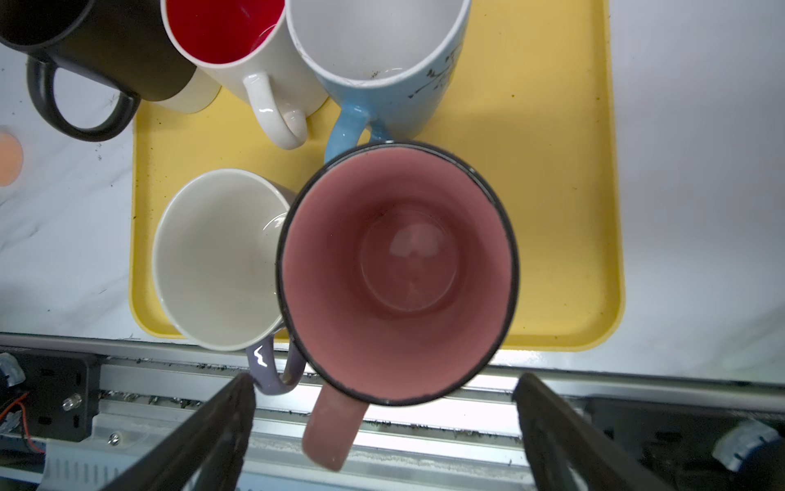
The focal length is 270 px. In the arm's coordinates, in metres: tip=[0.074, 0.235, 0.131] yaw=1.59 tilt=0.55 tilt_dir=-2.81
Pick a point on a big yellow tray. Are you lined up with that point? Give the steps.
Big yellow tray: at (552, 191)
Going straight down, the gripper lands at: (378, 389)
Offset right in the image ≈ 0.105 m
Offset up in the image ≈ 0.082 m
Image right, in the arm's axes = (cos(yaw), sin(yaw)) = (cos(1.59), sin(1.59)) = (-0.019, 1.000)
Image up, in the arm's axes = (-sin(yaw), cos(yaw)) = (-1.000, -0.019)
Move = offset right × image right + offset up × image up = 0.105 × (-0.019, 1.000) + 0.082 × (-1.000, -0.019) = (-0.084, 0.103) m
New position = tip + move = (0.074, 0.235) + (-0.084, 0.103) = (-0.010, 0.338) m
Length of the move = √((-0.084)² + 0.103²) = 0.133 m
Lined up (within 0.02 m)? 0.133 ≥ 0.02, so no
